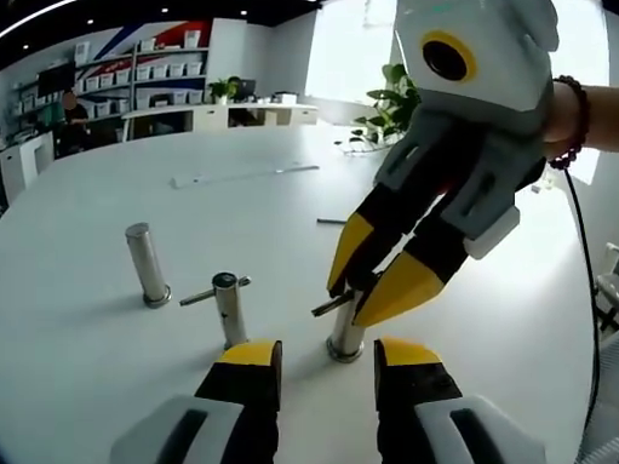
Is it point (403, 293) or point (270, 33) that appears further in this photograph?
point (270, 33)

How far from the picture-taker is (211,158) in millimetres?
542

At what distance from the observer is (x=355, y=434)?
0.109 m

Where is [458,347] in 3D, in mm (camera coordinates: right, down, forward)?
(117, 92, 164)

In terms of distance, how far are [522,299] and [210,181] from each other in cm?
49.1

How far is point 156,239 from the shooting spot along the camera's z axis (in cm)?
25.1

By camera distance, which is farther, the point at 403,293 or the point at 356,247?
the point at 356,247

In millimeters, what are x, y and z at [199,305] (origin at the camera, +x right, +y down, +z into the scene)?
(-87, 58, 183)

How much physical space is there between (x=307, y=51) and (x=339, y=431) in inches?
199.49

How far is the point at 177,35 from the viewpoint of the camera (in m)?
3.624

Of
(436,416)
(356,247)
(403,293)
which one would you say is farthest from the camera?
(356,247)

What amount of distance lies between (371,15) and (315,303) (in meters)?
4.014

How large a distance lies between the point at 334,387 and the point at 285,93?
4306 mm

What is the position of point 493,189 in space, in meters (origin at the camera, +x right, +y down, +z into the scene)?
(0.085, -0.020, 0.096)

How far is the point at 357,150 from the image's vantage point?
728 millimetres

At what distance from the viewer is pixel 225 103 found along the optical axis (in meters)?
2.999

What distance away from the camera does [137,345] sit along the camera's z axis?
0.138 m

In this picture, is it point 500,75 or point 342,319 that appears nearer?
point 500,75

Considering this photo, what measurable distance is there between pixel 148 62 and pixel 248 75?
2277mm

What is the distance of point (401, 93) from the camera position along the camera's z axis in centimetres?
73.4

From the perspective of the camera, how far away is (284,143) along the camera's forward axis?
0.728 metres

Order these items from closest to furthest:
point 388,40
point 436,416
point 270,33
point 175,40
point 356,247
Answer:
point 436,416 → point 356,247 → point 388,40 → point 175,40 → point 270,33

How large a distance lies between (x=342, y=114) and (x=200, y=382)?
3.921 meters
